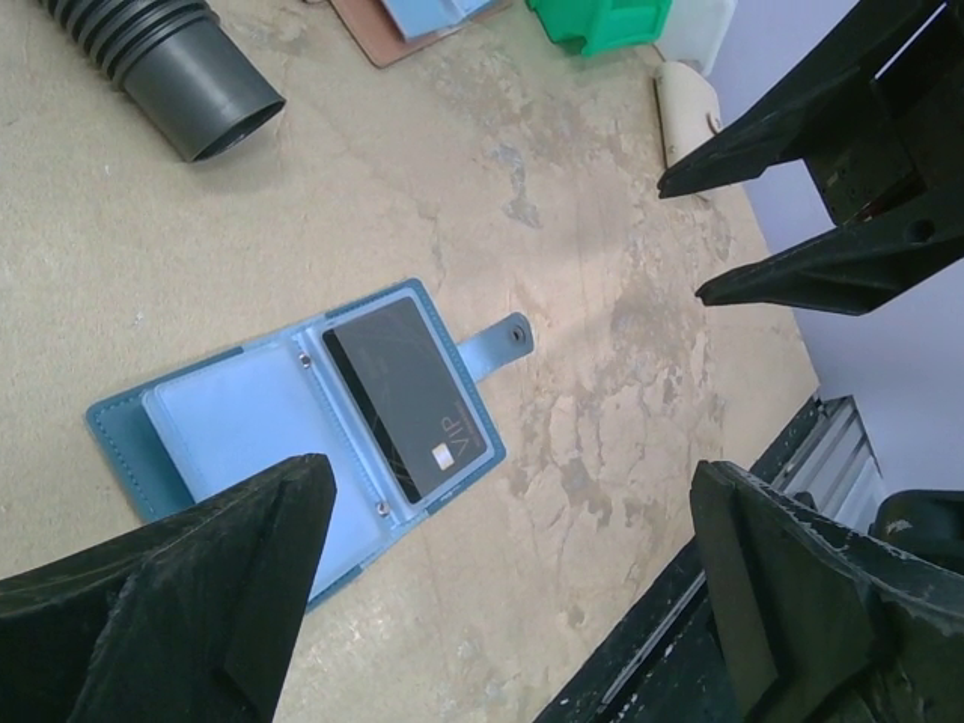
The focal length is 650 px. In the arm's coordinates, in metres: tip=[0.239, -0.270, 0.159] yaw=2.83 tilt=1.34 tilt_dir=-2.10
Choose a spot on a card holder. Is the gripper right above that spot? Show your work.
Card holder: pixel (350, 387)
Where the gripper would land: (256, 543)
Gap right in the picture ~ 0.024 m
Gap up in the picture ~ 0.066 m
Picture right, in the arm's axes = (cos(yaw), sin(yaw)) = (cos(2.83), sin(2.83)) = (-0.952, 0.307)
Picture up, in the arm's axes = (-sin(yaw), cos(yaw)) = (-0.307, -0.952)
Move = gap right * picture right + gap up * picture up = 0.024 * (-0.952, 0.307) + 0.066 * (-0.307, -0.952) = (-0.043, -0.055) m
New position = tip + move = (0.239, -0.270) + (-0.043, -0.055) = (0.196, -0.325) m
Distance to move = sqrt((-0.043)**2 + (-0.055)**2) = 0.070 m
Lined up (within 0.02 m)? 0.070 >= 0.02, so no
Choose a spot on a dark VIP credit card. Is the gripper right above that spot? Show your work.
Dark VIP credit card: pixel (381, 347)
Where the gripper would land: (256, 543)
Gap right in the picture ~ 0.036 m
Gap up in the picture ~ 0.090 m
Picture right, in the arm's axes = (cos(yaw), sin(yaw)) = (cos(2.83), sin(2.83)) = (-0.952, 0.307)
Picture up, in the arm's axes = (-sin(yaw), cos(yaw)) = (-0.307, -0.952)
Move = gap right * picture right + gap up * picture up = 0.036 * (-0.952, 0.307) + 0.090 * (-0.307, -0.952) = (-0.062, -0.075) m
New position = tip + move = (0.239, -0.270) + (-0.062, -0.075) = (0.177, -0.345) m
Distance to move = sqrt((-0.062)**2 + (-0.075)**2) = 0.097 m
Lined up (within 0.02 m)? 0.097 >= 0.02, so no
